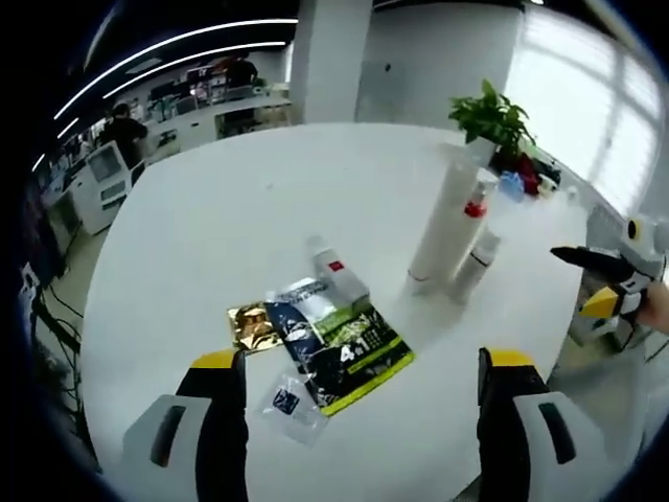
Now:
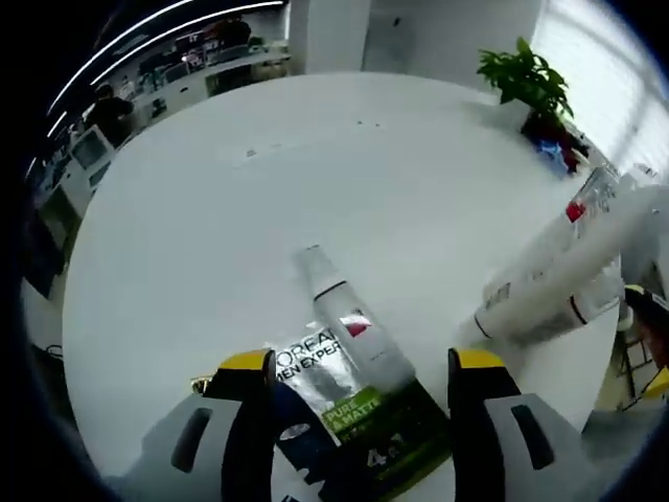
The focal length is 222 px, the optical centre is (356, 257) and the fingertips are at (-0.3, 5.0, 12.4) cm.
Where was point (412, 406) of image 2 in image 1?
[370, 320]
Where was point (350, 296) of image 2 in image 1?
[334, 256]
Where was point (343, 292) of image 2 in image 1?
[330, 254]
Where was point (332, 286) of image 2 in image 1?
[324, 251]
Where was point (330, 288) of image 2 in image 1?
[323, 252]
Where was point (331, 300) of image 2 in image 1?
[323, 258]
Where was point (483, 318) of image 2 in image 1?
[416, 268]
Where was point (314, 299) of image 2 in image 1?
[314, 259]
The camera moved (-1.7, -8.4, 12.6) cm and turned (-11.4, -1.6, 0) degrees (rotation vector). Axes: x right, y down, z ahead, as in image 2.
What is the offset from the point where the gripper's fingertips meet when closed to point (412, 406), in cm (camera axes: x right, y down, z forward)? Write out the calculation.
In image 1: (370, 320)
Lens distortion: too large to triangulate
Estimated depth ~ 13.2 cm
Right of the camera ~ 4.1 cm
Down from the camera ~ 10.9 cm
Offset = (right, down, depth) - fingertips = (4.1, 10.9, 13.2) - (-0.3, 5.0, 12.4) = (4.4, 5.9, 0.8) cm
Is that point where the fingertips would close? no
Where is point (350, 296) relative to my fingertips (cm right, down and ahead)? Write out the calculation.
In image 1: (334, 256)
Lens distortion: small
With the camera's turn undone = (334, 256) rotated by (11.4, 1.6, 0) degrees = (340, 211)
Parallax in y = 211 - 296 = -85 px
Pixels from centre = 211 - 257 = -46 px
Depth = (focal length * move down - pixels from centre * move ahead) / parallax = (222 * (-8.4) - (-46) * 12.6) / (-85) = (-1864.8 - (-579.6)) / (-85) = -1285.2 / (-85) = 15.1 cm
Right of the camera = (x - centre x) * depth / focal length = (350 - 356) * 15.1 / 222 = -0.4 cm
Down from the camera = (y - centre y) * depth / focal length = (296 - 257) * 15.1 / 222 = 2.7 cm
Offset = (right, down, depth) - fingertips = (-0.4, 2.7, 15.1) - (-0.3, 5.0, 12.4) = (-0.1, -2.3, 2.7) cm
Is that point where the fingertips would close? no
